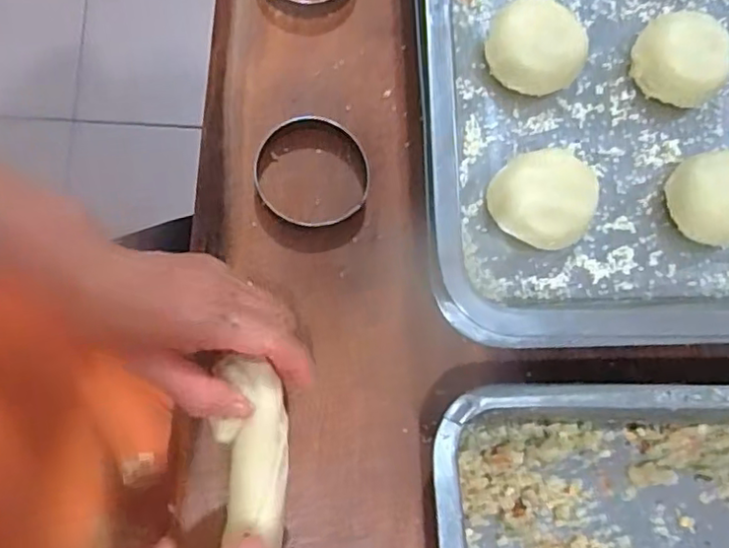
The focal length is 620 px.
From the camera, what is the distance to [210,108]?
37.8cm

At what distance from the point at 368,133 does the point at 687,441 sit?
0.255m

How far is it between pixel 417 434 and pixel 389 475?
0.090ft

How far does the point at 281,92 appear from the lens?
0.382m

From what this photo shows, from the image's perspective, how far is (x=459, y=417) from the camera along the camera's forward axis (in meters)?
0.318

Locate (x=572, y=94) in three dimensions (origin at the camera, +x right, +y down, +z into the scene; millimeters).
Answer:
(121, -105, 373)

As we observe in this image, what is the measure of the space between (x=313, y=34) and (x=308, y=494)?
27.7 centimetres

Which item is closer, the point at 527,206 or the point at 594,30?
the point at 527,206

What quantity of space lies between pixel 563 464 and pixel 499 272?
0.377 ft

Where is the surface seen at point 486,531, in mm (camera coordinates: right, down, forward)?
(66, 141, 344)

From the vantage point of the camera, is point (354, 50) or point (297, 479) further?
point (354, 50)

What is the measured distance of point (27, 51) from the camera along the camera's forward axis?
117.9 cm

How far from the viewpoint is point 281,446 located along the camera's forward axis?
30.7 cm

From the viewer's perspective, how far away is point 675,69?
14.56 inches

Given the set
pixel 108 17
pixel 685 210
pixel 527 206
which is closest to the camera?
pixel 527 206

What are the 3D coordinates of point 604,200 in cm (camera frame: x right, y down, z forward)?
(13.6, -4.2, 36.3)

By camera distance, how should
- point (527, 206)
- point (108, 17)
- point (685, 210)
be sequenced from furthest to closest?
point (108, 17) → point (685, 210) → point (527, 206)

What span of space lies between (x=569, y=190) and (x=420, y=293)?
100 mm

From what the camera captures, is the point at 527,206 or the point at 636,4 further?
the point at 636,4

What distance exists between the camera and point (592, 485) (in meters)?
0.356

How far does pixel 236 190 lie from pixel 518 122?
16.7cm

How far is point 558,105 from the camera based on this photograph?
37.0 centimetres

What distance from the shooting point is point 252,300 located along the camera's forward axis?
0.300 metres
